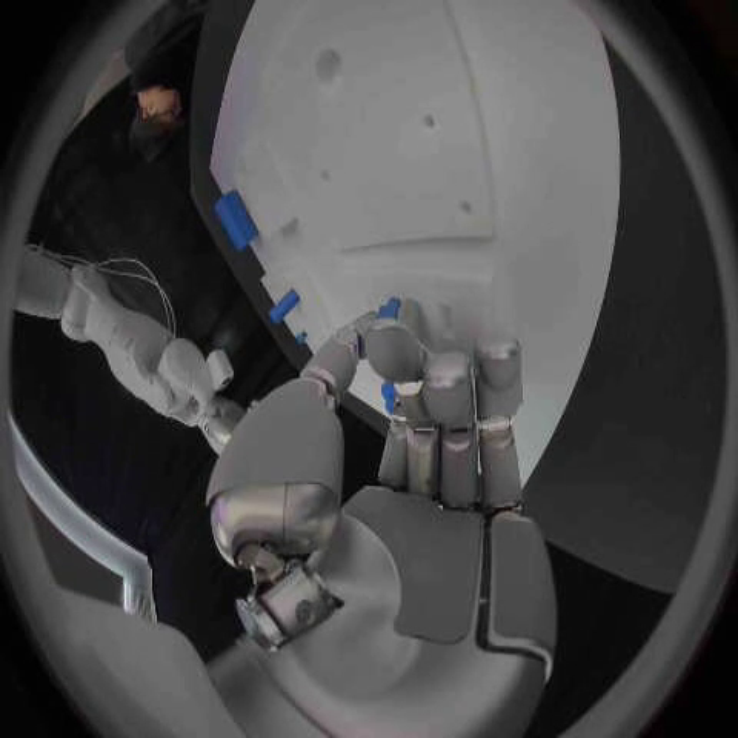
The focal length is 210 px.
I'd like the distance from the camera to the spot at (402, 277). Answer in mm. 119 millimeters
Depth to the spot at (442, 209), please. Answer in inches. 3.1 inches
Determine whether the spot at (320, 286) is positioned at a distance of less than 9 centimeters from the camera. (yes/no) no
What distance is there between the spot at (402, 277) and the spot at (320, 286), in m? 0.115 meters
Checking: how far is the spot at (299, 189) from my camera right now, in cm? 13.0 centimeters
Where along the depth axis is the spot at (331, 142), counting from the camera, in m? 0.087 meters
